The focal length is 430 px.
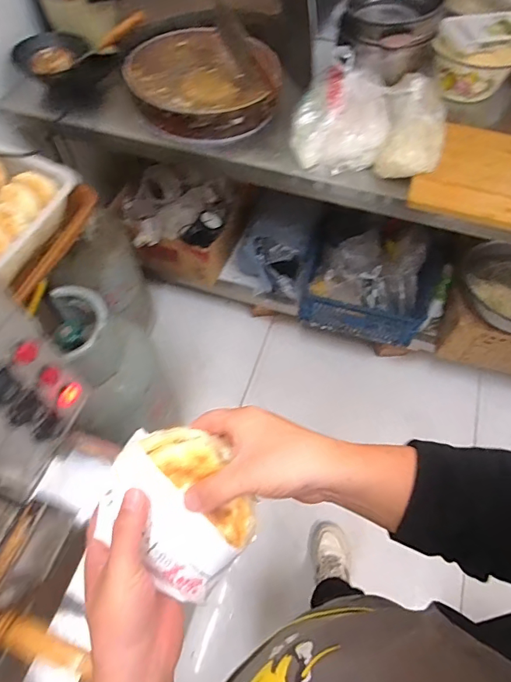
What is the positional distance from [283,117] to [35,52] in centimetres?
63.8

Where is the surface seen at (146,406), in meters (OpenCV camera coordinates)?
(-0.272, 0.163, 1.075)

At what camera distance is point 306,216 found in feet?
4.40

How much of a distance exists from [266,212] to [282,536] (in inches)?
38.57

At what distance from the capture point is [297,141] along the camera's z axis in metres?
0.99

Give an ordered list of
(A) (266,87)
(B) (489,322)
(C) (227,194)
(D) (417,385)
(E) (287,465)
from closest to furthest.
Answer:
(E) (287,465), (A) (266,87), (B) (489,322), (C) (227,194), (D) (417,385)

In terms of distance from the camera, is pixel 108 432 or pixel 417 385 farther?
pixel 417 385

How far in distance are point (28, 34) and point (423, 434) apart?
5.527 feet

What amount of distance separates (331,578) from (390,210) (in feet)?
3.22

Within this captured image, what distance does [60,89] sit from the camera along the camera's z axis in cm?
111.5

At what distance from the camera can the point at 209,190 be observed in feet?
4.55

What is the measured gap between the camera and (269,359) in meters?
1.69

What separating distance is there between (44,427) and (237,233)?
0.95 metres

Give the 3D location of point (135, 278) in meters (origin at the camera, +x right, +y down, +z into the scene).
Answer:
(-0.385, -0.199, 1.380)

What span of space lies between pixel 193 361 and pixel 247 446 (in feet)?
4.47

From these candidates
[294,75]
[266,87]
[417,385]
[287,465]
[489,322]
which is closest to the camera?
[287,465]

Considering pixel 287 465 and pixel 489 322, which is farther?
pixel 489 322

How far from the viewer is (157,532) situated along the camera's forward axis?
0.35m

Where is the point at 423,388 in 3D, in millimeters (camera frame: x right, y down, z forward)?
(615, 172, 1576)

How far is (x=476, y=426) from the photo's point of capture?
153.2 cm

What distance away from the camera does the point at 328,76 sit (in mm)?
974

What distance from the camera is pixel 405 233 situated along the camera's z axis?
1.40 m

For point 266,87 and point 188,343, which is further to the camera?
point 188,343
